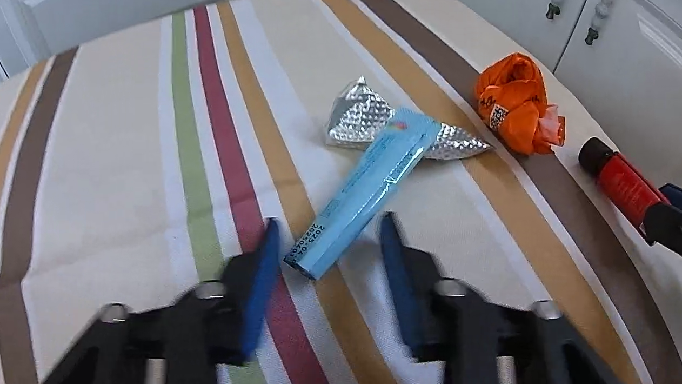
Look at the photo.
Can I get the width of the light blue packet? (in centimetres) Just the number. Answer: 1.7
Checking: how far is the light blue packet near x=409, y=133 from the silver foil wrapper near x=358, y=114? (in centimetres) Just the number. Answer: 2.5
